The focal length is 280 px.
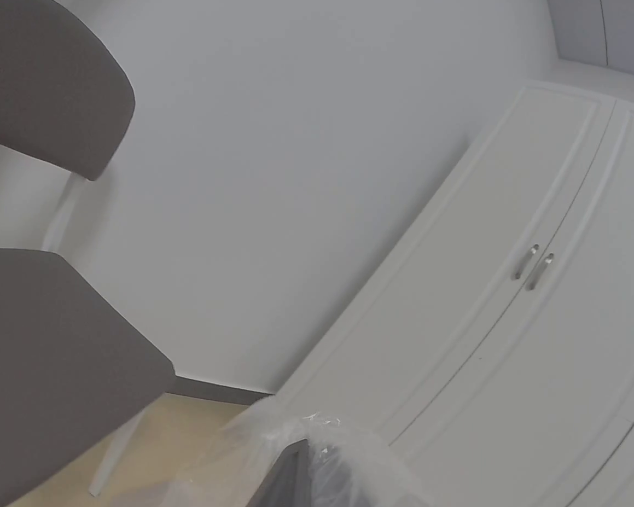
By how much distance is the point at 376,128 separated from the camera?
905mm

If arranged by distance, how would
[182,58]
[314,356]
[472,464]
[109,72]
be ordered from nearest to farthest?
1. [109,72]
2. [472,464]
3. [182,58]
4. [314,356]

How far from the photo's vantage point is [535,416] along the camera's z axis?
17.58 inches

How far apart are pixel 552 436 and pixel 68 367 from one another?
85.4 centimetres

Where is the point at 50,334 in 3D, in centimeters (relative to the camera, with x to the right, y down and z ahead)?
(-35.1, 9.1, 27.1)

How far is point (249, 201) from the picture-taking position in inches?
31.36

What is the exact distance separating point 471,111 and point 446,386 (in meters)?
1.14

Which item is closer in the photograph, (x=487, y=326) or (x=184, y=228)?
(x=487, y=326)

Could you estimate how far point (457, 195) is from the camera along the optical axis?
851 mm

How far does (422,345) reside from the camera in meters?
0.69

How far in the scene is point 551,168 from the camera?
27.01 inches

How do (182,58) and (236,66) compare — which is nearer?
(182,58)

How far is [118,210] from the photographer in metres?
0.61

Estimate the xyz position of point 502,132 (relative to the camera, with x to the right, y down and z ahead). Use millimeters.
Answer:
(632, -438, 848)

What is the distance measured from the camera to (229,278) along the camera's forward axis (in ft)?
2.81

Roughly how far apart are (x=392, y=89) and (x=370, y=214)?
0.44 meters

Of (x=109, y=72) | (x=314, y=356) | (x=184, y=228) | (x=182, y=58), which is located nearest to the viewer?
(x=109, y=72)

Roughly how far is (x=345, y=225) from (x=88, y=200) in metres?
0.79

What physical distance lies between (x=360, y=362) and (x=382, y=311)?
0.16 metres

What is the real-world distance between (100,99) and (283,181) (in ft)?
1.71

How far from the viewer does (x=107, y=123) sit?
16.43 inches

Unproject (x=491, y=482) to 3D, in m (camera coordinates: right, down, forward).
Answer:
(0.389, 0.476, 0.423)

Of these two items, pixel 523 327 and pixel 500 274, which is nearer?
pixel 523 327
